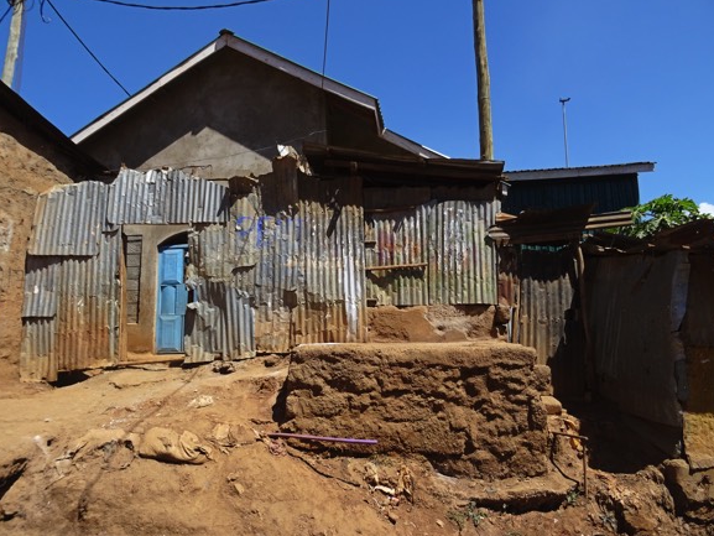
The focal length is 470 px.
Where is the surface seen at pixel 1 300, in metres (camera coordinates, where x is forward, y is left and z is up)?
(6.52, 4.91, -0.44)

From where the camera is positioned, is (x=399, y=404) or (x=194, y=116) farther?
(x=194, y=116)

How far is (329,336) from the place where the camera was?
6.66 meters

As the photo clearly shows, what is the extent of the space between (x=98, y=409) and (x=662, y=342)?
645cm

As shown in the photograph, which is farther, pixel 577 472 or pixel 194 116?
pixel 194 116

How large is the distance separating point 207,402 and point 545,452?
12.3 feet

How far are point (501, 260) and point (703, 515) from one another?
3602 millimetres

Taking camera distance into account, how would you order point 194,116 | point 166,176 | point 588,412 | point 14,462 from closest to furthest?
point 14,462 < point 588,412 < point 166,176 < point 194,116

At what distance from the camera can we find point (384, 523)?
432 centimetres

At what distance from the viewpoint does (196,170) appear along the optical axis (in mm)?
9422

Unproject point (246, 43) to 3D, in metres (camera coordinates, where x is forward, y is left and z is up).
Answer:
(9.01, 2.12, 4.31)

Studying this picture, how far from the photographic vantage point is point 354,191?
688 centimetres

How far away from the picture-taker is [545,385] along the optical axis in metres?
5.10

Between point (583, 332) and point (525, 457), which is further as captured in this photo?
point (583, 332)

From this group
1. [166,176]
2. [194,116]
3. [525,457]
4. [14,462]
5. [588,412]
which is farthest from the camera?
[194,116]

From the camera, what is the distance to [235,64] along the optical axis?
9.61m

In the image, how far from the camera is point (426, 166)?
21.9ft

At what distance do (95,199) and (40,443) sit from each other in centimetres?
398

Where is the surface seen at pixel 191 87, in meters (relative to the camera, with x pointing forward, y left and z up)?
(9.71, 3.43, 3.74)

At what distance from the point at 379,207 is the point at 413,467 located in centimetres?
362

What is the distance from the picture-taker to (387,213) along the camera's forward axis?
690 cm

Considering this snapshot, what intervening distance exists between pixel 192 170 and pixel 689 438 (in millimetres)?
8646

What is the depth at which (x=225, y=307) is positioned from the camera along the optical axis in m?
6.77
